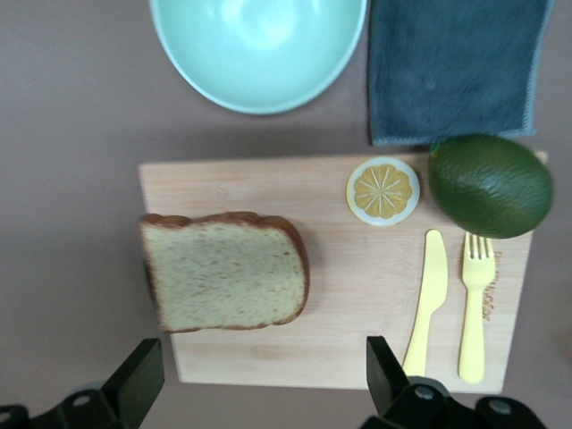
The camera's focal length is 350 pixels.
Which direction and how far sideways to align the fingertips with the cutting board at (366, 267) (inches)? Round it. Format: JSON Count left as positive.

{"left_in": -3}

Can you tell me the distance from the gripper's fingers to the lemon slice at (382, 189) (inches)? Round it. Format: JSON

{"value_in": 7}

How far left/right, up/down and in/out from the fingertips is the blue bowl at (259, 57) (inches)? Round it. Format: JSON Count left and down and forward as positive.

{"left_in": 0, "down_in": -7, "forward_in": 5}

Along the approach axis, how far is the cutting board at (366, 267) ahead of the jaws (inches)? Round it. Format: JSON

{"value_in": 6}

